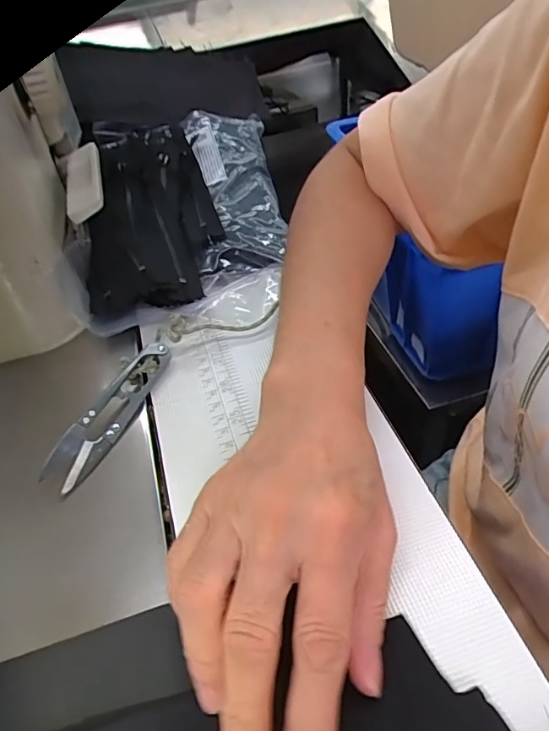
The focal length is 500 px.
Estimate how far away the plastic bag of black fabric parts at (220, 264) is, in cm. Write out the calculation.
Edge pixels: (60, 283), (270, 172)
Physical span ≈ 19.7 cm
Span in the image = √((270 - 60)² + (283 - 172)²) = 238 px
Depth = focal length · physical span / span in the image = 500 · 19.7 / 238 = 41.4 cm
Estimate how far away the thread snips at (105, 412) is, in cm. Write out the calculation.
Edge pixels: (168, 347), (54, 481)
Physical span ≈ 9.8 cm
Span in the image = √((168 - 54)² + (481 - 347)²) = 176 px
Depth = focal length · physical span / span in the image = 500 · 9.8 / 176 = 27.8 cm
